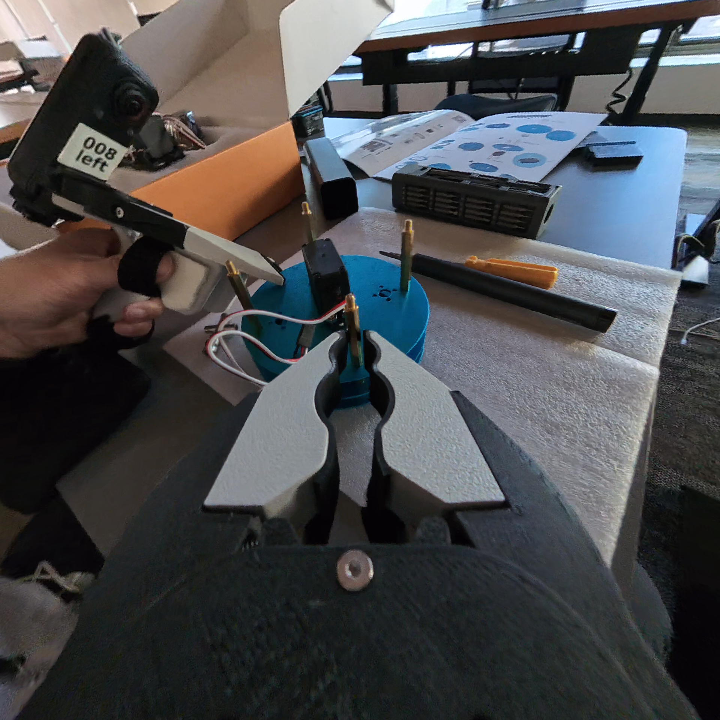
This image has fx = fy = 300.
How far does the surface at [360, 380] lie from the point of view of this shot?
about 0.165 metres
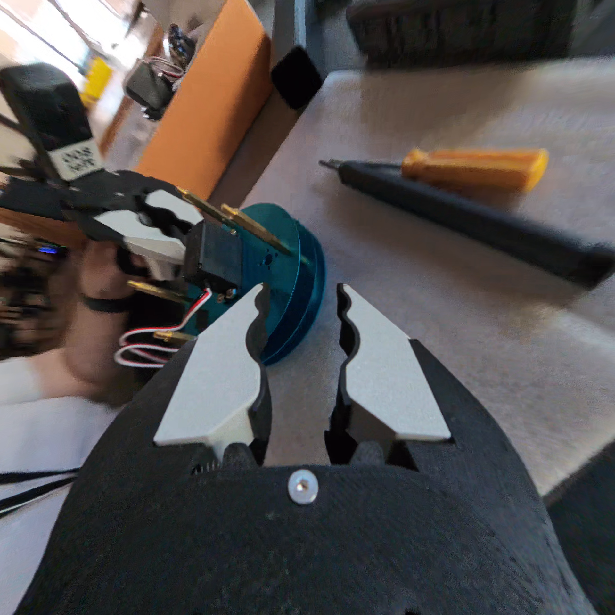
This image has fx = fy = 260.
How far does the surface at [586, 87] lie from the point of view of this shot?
about 0.122 metres
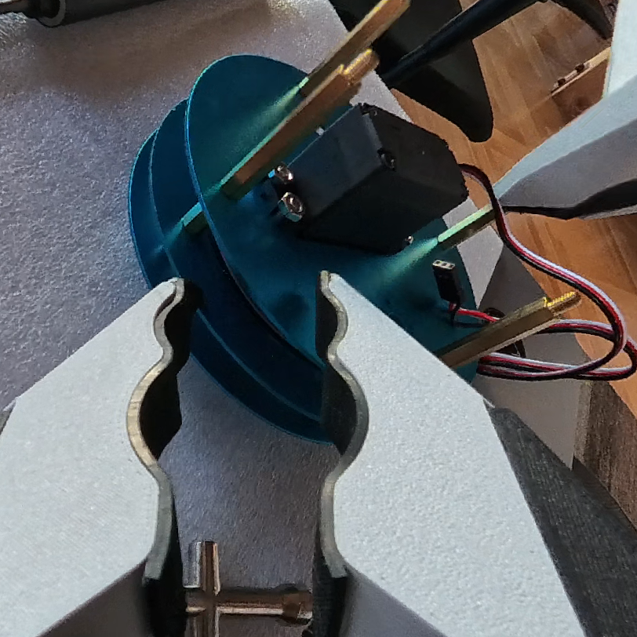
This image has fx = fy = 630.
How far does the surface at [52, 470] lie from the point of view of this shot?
about 0.080 metres
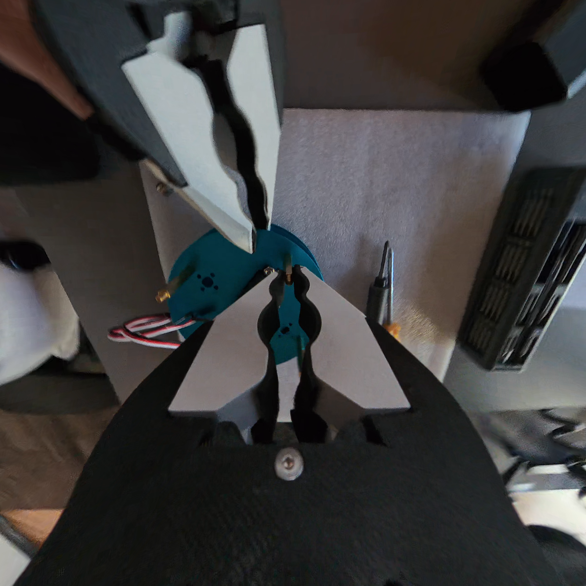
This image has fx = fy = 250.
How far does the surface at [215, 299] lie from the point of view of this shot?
about 0.186 metres
